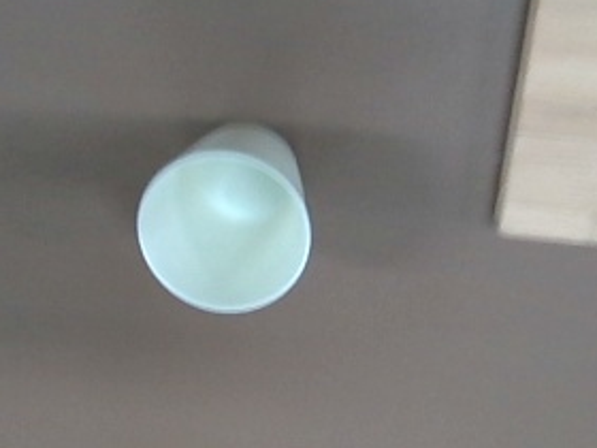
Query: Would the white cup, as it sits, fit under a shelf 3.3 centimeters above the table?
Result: nope
